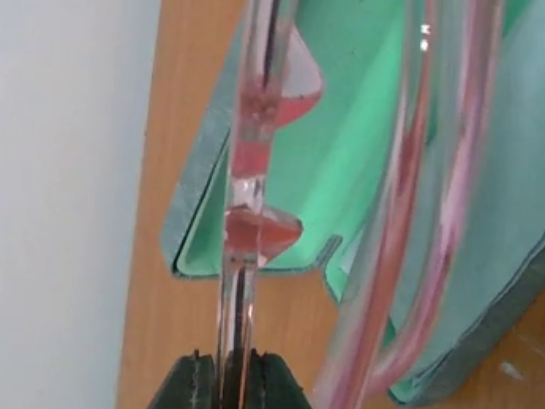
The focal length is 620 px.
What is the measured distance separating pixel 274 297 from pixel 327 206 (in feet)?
0.259

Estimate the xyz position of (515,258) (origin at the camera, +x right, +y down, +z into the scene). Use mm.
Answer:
(68, 15, 180)

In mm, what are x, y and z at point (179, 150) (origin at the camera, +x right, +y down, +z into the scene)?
(-64, -37, 416)

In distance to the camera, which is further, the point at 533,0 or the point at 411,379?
the point at 411,379

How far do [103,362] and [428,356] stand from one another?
387mm

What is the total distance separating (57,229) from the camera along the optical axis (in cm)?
48.7

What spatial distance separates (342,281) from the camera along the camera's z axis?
258mm

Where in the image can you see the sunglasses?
(414, 105)

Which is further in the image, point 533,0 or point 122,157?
point 122,157

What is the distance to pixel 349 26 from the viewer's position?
19.7cm

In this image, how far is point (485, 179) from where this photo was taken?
0.618 ft

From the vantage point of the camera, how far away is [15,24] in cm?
44.5

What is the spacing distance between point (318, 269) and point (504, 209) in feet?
0.344

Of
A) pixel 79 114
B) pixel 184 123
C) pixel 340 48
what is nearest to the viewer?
pixel 340 48

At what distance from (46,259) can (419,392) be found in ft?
1.188

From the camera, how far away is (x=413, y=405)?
0.688ft

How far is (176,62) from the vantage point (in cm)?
43.0

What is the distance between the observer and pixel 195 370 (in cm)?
8.6
